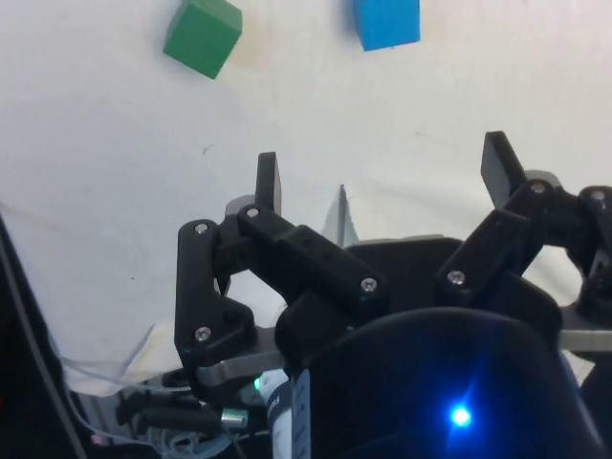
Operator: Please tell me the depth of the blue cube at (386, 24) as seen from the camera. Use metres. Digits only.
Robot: 0.493
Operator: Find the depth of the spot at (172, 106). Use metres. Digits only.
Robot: 0.582
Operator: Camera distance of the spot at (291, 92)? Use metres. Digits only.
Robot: 0.580
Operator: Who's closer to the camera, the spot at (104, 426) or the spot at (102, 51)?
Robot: spot at (102, 51)
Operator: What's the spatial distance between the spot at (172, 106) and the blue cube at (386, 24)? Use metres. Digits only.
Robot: 0.225
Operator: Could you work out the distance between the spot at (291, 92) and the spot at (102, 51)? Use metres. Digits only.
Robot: 0.179
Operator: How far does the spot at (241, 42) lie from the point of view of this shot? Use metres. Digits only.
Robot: 0.544
